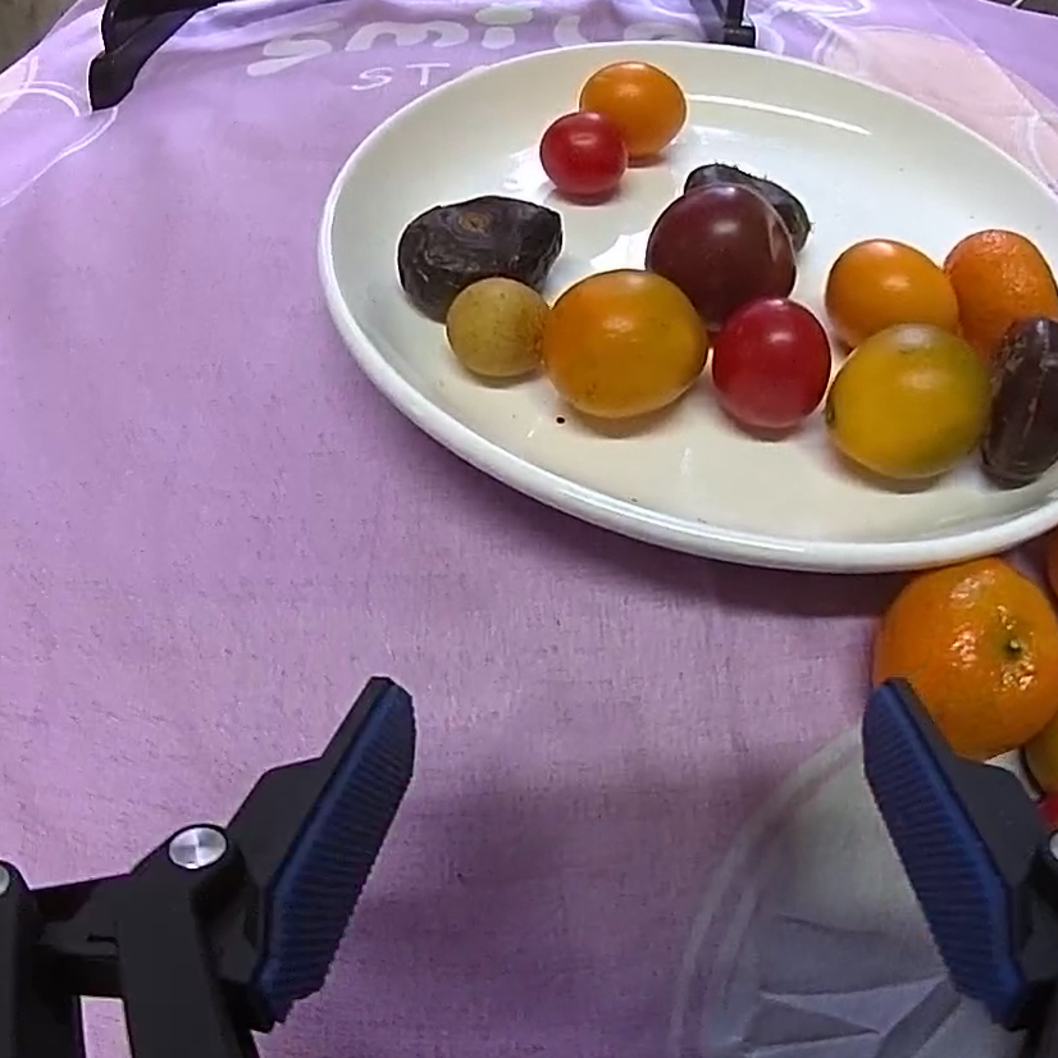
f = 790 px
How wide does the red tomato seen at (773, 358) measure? ~0.029 m.
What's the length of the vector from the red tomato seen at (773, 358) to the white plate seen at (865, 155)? ~0.164 m.
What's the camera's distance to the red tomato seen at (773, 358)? ~0.183 m.
